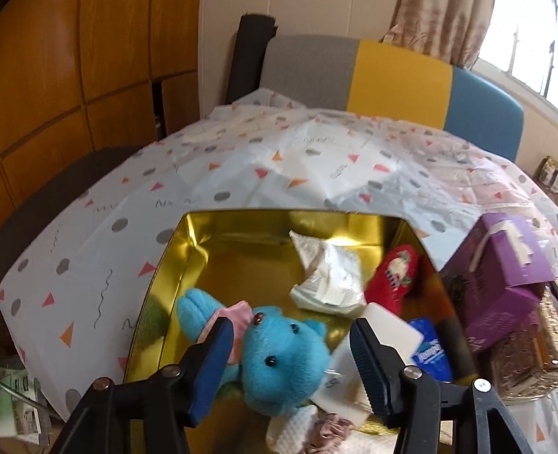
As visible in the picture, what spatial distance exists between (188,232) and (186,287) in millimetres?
67

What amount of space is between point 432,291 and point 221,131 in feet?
2.203

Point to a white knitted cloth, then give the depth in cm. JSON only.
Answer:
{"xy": [358, 452], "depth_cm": 11.1}

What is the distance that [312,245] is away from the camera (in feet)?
0.851

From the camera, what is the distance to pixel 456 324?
0.564ft

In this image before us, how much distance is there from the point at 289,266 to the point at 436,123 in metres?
0.862

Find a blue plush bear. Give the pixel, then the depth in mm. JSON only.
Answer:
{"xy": [280, 362], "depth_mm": 144}

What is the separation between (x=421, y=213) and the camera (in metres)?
0.398

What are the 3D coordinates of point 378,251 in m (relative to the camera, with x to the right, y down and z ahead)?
(0.129, 0.031, 0.309)

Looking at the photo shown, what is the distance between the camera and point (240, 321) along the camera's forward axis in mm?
194

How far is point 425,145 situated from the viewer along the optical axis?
2.276 ft

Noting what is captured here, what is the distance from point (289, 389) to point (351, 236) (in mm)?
212

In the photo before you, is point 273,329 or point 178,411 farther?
point 273,329

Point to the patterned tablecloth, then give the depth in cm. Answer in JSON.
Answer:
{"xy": [252, 165], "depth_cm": 46.7}

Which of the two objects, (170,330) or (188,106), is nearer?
(170,330)

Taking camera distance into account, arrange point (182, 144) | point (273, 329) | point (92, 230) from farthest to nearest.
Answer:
point (182, 144) → point (92, 230) → point (273, 329)

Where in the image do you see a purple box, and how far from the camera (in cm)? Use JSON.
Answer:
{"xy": [505, 273], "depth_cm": 13.6}

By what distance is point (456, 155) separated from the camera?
634mm

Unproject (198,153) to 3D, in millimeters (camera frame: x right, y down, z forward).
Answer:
(-177, -165, 517)

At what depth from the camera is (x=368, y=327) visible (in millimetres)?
96

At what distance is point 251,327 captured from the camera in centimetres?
15.3

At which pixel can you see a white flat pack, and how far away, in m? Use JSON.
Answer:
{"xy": [391, 330], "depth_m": 0.172}

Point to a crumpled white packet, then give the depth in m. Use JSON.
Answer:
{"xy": [329, 277], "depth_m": 0.219}
